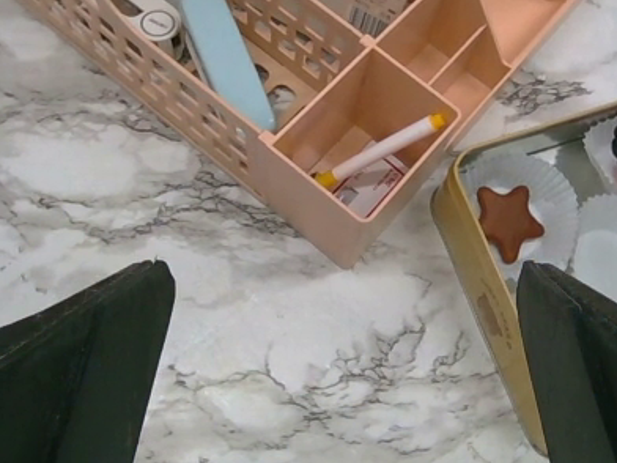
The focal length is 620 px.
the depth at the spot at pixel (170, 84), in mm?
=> 342mm
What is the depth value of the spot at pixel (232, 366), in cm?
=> 35.8cm
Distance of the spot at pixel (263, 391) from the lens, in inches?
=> 13.9in
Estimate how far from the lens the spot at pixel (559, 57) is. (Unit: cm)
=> 43.5cm
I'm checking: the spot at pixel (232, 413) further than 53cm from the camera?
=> No
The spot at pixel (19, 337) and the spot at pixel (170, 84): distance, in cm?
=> 26.1cm
